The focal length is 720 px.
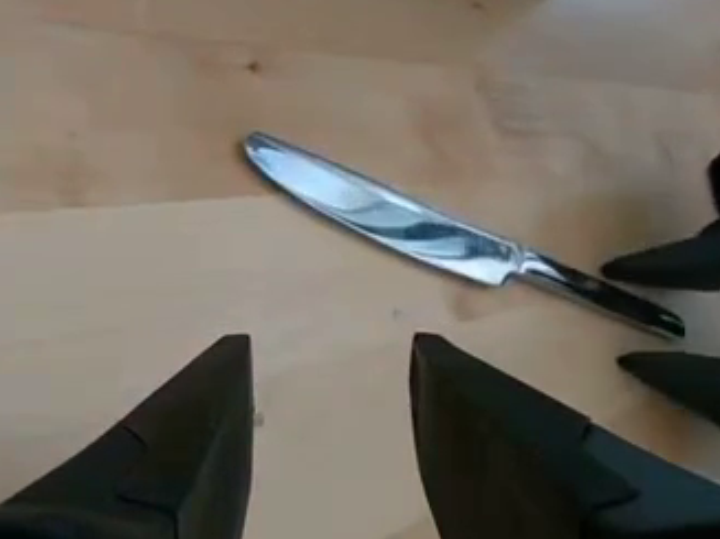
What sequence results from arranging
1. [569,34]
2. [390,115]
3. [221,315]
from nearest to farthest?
[221,315] → [390,115] → [569,34]

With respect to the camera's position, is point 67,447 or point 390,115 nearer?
point 67,447

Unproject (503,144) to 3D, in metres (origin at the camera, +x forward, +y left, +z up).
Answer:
(0.277, -0.053, 0.048)

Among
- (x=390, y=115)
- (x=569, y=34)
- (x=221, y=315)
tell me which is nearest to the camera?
(x=221, y=315)

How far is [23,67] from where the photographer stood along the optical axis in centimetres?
15.0

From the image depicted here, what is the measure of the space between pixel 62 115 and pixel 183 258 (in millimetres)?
43

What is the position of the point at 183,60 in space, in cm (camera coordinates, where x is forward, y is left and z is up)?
(18.3, 4.7, 5.5)

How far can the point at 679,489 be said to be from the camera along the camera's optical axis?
0.067 m

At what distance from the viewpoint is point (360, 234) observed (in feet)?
0.678

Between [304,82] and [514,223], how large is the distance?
9.6cm

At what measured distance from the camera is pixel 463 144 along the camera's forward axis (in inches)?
10.21

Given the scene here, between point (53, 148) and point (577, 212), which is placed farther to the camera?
point (577, 212)

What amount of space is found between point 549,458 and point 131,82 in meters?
0.139

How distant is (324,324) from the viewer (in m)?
0.187

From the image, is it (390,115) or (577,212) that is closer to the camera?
(390,115)

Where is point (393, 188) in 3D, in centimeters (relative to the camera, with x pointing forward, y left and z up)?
(22.2, -0.9, 2.5)

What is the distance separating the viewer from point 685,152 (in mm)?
396

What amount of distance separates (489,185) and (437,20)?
0.226 feet

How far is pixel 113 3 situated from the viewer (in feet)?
0.567

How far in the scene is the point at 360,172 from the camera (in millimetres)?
214

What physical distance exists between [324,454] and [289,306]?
0.037 metres

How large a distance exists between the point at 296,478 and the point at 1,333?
74 millimetres

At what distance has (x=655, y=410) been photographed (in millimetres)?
287
